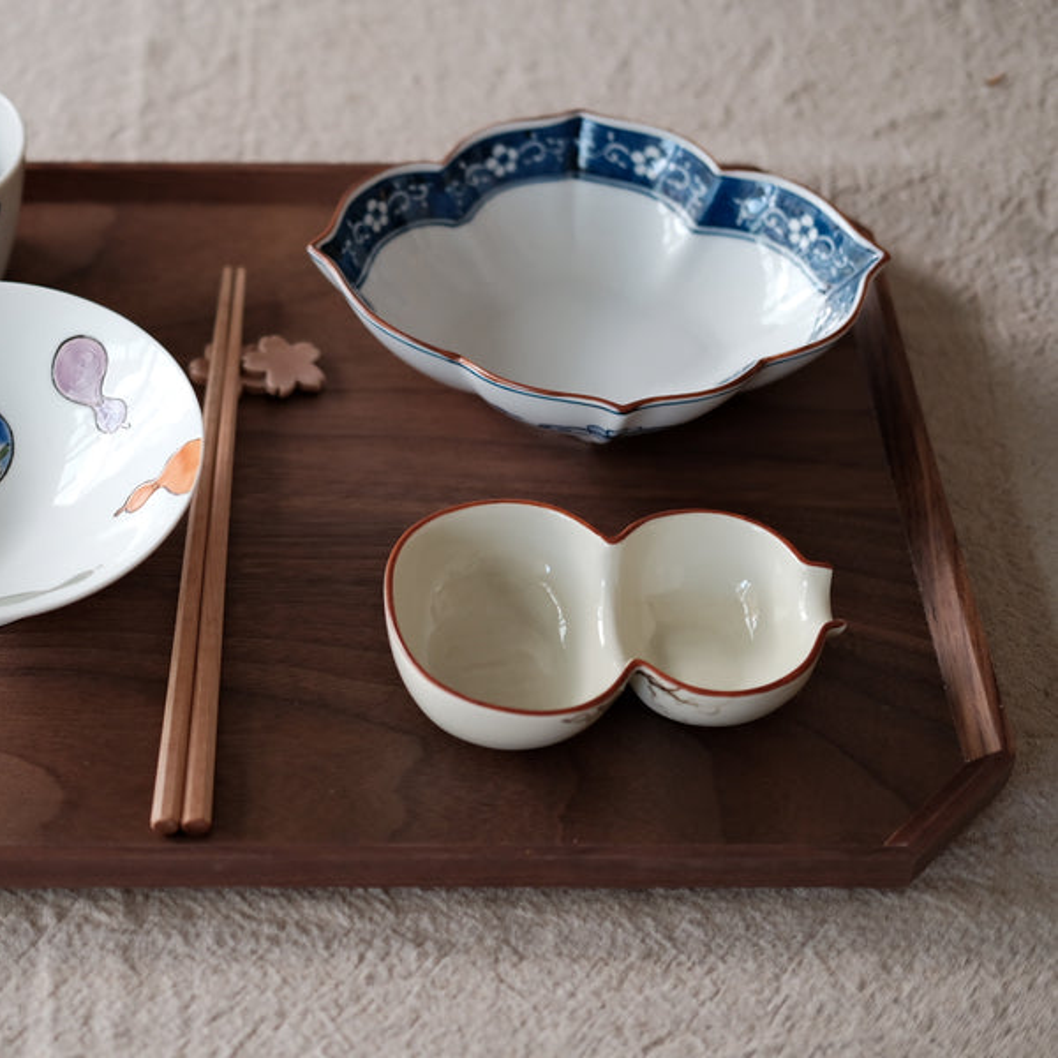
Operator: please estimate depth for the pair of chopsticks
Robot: Estimated at 26.1 in.
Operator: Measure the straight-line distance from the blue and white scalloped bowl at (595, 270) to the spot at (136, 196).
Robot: roughly 6.4 in
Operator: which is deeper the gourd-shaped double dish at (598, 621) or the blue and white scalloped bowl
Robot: The blue and white scalloped bowl is the farther one.
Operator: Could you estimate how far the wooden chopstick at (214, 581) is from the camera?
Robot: It's about 26.1 in away.
